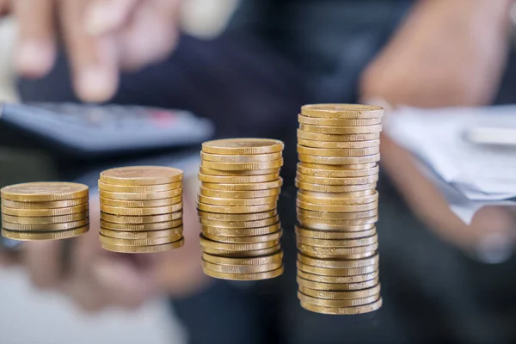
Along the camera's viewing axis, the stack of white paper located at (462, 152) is 65cm out.
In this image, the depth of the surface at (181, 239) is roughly 52cm.
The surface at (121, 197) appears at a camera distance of 53cm.
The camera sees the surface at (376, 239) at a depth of 51cm.
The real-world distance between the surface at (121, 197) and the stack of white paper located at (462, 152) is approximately 24cm.
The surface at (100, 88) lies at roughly 89cm from the camera.
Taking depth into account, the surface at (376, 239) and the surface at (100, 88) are 44cm apart.
